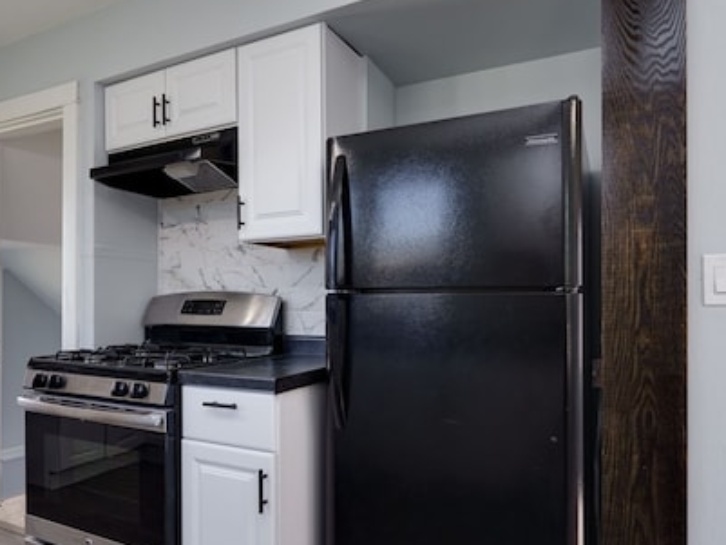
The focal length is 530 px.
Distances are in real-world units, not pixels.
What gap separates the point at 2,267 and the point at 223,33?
2.45 meters

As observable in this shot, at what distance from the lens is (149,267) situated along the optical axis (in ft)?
8.67

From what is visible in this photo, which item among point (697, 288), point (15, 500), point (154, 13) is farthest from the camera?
point (15, 500)

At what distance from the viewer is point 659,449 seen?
4.39 ft

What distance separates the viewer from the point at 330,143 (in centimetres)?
176

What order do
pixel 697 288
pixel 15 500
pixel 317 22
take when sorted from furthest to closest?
pixel 15 500
pixel 317 22
pixel 697 288

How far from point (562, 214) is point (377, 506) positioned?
995 mm

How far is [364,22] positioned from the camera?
1946 millimetres

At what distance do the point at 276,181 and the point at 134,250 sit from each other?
1.02m

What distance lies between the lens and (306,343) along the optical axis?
2.24m

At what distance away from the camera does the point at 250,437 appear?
1.56 meters

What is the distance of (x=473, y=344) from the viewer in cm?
146

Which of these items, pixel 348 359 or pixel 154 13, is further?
pixel 154 13

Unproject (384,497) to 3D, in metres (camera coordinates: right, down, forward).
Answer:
(0.06, 0.68, 1.55)

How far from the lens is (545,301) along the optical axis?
138 cm

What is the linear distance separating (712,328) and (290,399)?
3.81ft

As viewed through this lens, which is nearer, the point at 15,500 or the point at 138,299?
the point at 138,299

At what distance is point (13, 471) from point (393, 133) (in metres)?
3.47

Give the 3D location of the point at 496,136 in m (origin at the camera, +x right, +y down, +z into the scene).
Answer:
(0.36, -0.37, 1.47)

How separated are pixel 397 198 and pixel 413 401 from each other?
607 millimetres

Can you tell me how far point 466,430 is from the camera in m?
1.45

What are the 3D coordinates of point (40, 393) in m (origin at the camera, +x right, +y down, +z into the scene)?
(-1.23, 0.46, 1.96)
